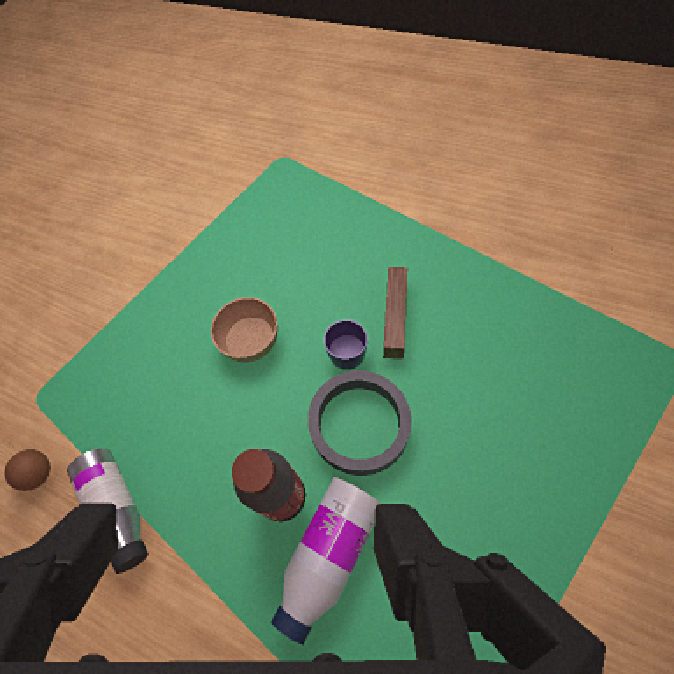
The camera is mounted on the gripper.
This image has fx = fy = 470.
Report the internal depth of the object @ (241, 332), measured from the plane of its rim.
28mm
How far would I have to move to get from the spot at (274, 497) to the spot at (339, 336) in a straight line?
200mm
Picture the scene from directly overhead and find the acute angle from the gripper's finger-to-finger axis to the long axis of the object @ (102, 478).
57°
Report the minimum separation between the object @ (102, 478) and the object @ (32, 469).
28mm
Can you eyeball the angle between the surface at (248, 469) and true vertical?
90°
